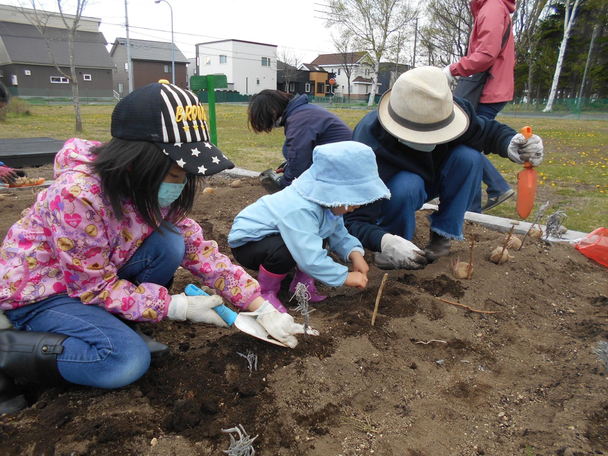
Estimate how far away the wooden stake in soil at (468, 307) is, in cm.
214.3
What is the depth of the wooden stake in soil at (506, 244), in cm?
248.0
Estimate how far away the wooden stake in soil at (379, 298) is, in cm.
183.9
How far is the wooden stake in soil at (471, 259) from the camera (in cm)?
238.5
